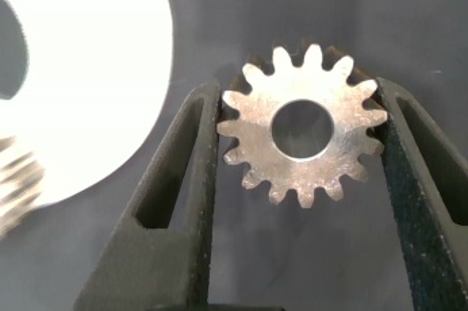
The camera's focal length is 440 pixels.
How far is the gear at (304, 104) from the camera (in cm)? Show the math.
Physical size: about 3.6 cm
Edge pixels: (291, 188), (315, 45)
Size in the image = sqrt((315 - 291)^2 + (188 - 45)^2) = 145 px
Depth = focal length * physical size / size in the image = 440 * 3.6 / 145 = 10.9 cm
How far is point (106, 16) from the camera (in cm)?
16.2
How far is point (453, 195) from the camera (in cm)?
9.0
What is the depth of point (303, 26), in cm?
16.5
